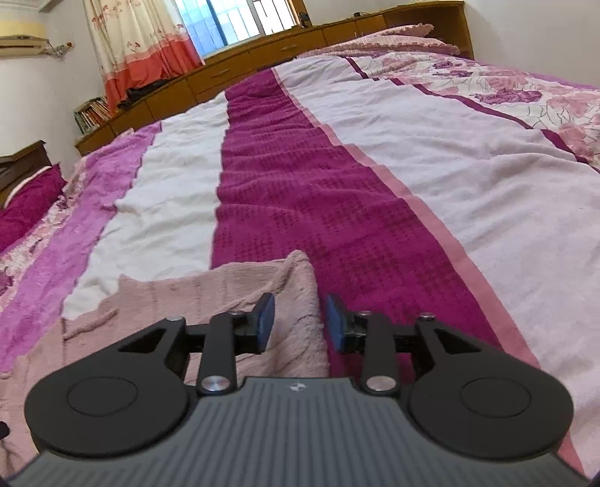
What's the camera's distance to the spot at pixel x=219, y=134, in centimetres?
63.5 centimetres.

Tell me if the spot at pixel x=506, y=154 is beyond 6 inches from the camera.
Yes.

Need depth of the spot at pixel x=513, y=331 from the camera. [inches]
4.4 inches.

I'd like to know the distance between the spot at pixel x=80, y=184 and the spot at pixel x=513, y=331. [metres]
1.370 metres.

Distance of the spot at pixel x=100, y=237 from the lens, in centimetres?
45.2 centimetres.

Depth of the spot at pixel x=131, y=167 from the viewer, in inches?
28.4 inches.

